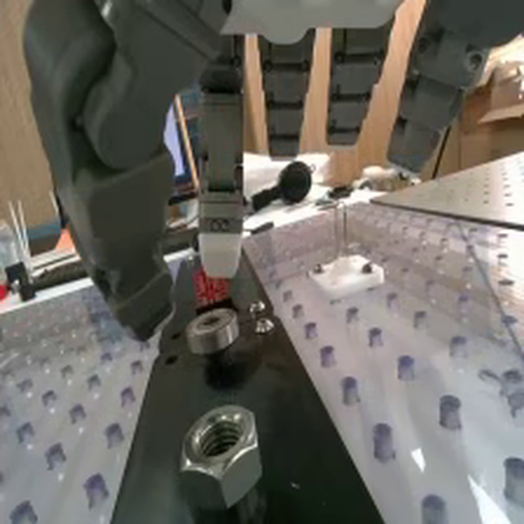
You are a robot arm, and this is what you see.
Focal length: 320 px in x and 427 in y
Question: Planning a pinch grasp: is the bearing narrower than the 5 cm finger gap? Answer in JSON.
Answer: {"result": true}

